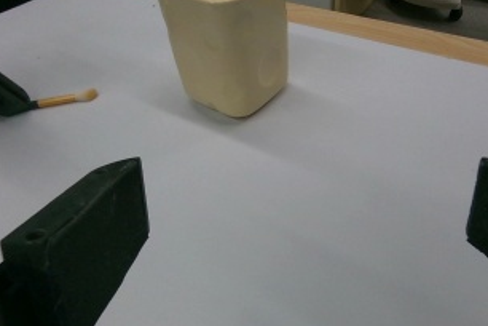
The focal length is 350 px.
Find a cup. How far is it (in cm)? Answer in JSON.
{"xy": [227, 32], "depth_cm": 24.5}
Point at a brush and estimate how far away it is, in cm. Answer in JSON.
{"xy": [58, 101], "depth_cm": 34.0}
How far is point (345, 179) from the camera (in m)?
0.256
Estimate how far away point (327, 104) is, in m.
0.319
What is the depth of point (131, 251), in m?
0.082
